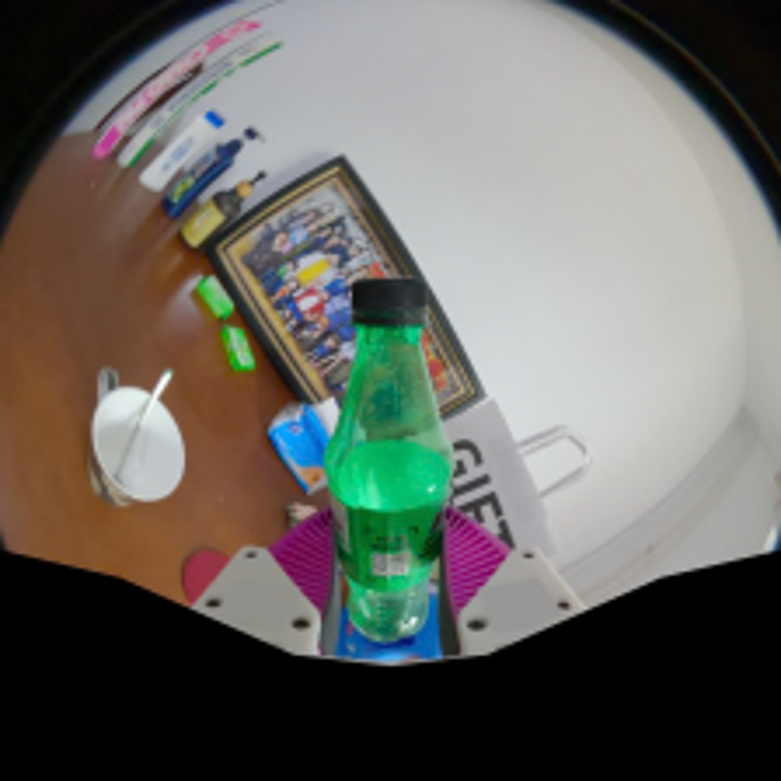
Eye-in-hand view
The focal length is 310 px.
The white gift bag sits four hundred sixty-four millimetres from the camera.
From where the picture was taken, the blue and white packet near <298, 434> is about four hundred eighty millimetres away.
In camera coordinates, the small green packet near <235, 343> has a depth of four hundred seventy-five millimetres.
